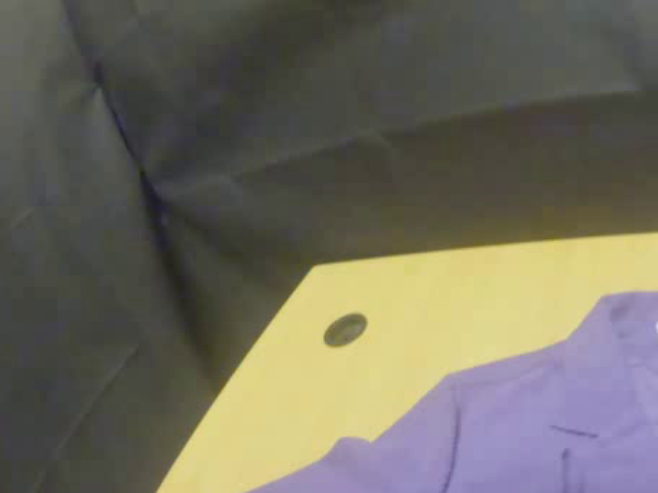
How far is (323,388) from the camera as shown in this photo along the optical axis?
17.85 inches

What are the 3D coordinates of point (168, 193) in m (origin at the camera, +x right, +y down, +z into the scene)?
(-0.309, -0.119, 0.843)

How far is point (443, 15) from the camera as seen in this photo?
412 millimetres

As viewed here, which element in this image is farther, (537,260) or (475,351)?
(537,260)

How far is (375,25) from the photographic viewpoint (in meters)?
0.458

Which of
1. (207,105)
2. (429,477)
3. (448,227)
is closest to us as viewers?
(429,477)

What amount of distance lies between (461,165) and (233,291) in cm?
59.9

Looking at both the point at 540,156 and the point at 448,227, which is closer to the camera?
the point at 540,156

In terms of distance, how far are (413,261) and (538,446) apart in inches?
14.97

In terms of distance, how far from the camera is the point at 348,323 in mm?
544

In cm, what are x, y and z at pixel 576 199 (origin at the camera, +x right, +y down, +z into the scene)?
(26.9, -6.8, 46.2)

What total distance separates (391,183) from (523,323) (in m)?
0.273

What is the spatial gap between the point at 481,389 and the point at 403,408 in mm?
74

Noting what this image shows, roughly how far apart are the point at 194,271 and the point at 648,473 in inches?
36.26

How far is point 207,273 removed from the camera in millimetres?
956

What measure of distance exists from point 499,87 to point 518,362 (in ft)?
1.024

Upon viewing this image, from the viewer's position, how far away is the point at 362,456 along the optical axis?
1.090 ft

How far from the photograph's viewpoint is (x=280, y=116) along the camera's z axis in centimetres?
60.2

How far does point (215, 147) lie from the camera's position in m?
0.695

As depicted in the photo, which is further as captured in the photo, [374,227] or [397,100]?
[374,227]

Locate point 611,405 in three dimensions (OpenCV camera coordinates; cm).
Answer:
(19.2, 12.4, 25.8)

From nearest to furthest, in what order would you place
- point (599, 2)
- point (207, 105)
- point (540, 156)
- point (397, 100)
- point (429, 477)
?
point (429, 477) < point (599, 2) < point (540, 156) < point (397, 100) < point (207, 105)

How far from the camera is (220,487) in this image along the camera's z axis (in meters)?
0.389
